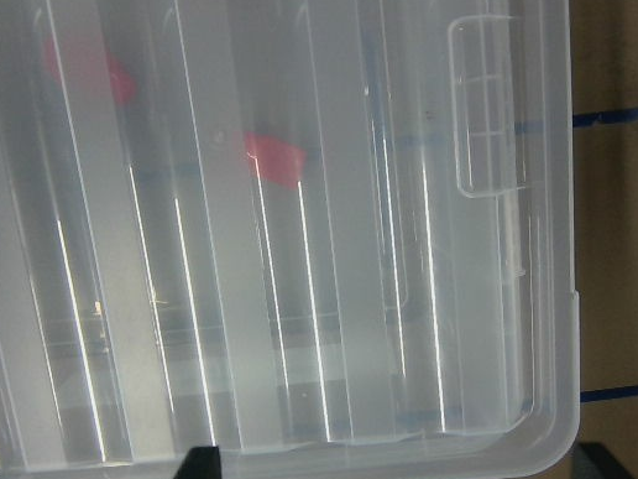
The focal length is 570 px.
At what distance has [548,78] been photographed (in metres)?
0.269

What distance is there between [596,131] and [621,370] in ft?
0.684

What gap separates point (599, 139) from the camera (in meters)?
0.448

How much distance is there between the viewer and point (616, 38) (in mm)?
433

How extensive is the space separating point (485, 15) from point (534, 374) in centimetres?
19.4

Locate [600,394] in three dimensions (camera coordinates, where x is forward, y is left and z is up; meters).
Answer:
(0.487, -0.248, -0.136)

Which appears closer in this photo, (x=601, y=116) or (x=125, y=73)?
(x=125, y=73)

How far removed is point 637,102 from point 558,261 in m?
0.241

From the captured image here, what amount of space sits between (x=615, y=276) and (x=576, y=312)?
0.216 m

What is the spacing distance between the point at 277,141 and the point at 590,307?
1.007 feet

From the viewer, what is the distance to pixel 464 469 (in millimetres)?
300

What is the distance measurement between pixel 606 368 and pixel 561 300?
24.8 cm

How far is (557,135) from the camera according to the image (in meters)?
0.263

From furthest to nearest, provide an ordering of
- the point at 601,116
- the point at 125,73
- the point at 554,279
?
the point at 601,116, the point at 125,73, the point at 554,279

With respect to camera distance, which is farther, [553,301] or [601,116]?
[601,116]

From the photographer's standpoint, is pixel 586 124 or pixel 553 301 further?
pixel 586 124

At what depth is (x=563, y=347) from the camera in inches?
11.43

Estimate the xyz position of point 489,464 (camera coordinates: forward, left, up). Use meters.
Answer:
(0.299, -0.091, -0.120)

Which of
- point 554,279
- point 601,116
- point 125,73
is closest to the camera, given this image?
point 554,279

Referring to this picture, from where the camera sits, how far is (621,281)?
46.8cm

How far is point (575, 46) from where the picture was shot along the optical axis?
437mm

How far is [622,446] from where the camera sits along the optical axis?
1.622 ft

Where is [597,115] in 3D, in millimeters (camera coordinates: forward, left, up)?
(445, -223, 99)
